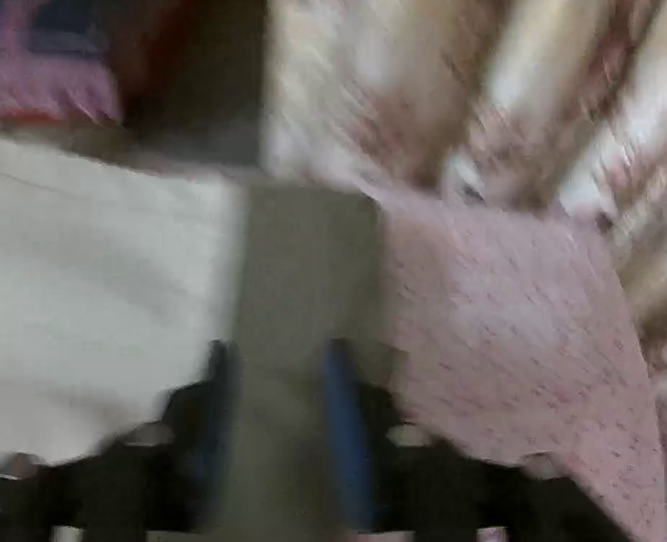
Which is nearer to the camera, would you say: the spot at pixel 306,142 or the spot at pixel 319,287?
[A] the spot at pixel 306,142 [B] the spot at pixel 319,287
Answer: B
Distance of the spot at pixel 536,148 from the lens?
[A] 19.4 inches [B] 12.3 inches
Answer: B
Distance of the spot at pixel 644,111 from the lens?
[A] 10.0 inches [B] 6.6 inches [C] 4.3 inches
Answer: A
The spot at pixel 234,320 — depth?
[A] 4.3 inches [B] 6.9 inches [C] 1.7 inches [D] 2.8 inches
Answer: B
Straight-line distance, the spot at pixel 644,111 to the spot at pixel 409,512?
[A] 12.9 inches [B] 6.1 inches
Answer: A
